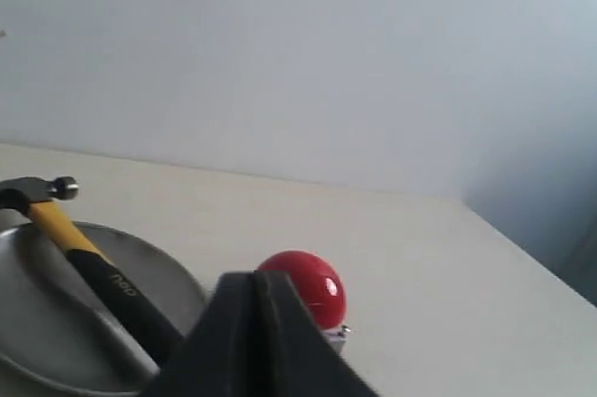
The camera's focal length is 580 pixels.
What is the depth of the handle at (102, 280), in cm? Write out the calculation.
Physical span ≈ 2.5 cm
Endpoints: (92, 290), (116, 268)
Span in pixels = √((116 − 92)² + (290 − 268)²) = 33 px
Distance = focal length × physical span ÷ span in pixels = 580 × 2.5 ÷ 33 = 43.9 cm
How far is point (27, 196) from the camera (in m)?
0.51
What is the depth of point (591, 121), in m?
1.20
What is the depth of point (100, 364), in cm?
42.6
